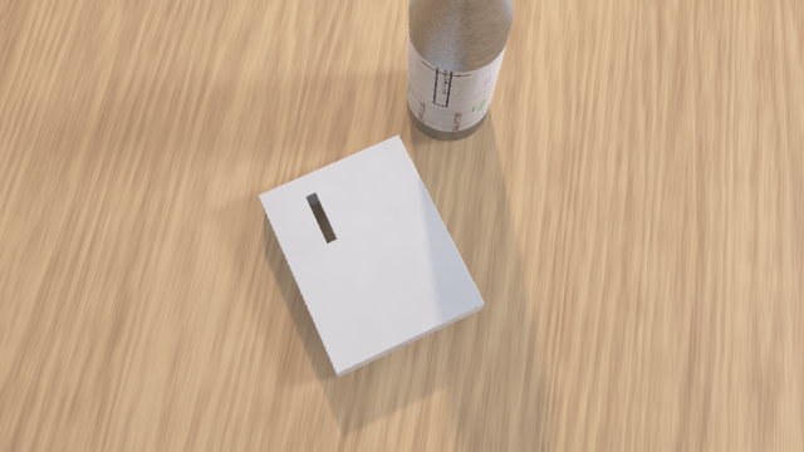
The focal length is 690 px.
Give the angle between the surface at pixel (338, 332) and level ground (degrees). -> About 0 degrees.
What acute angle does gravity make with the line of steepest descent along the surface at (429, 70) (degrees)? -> About 0 degrees.
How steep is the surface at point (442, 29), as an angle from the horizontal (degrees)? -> About 66 degrees.
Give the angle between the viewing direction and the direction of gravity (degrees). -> About 17 degrees.
